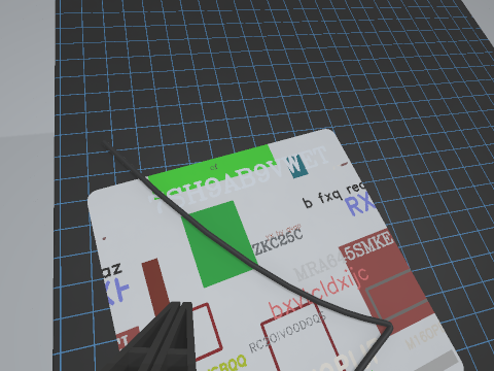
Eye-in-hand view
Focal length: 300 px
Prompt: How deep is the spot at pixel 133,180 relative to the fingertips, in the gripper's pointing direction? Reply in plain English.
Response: Counting only the direction the gripper points, the spot at pixel 133,180 is ahead of the jaw tips by 25.2 centimetres.

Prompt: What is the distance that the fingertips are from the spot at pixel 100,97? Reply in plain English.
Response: The straight-line distance between the gripper tips and the spot at pixel 100,97 is 36.2 centimetres.

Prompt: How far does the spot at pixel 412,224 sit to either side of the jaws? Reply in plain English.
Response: Seen from the wrist camera, the spot at pixel 412,224 is offset from the fingertips by 23.1 centimetres right.

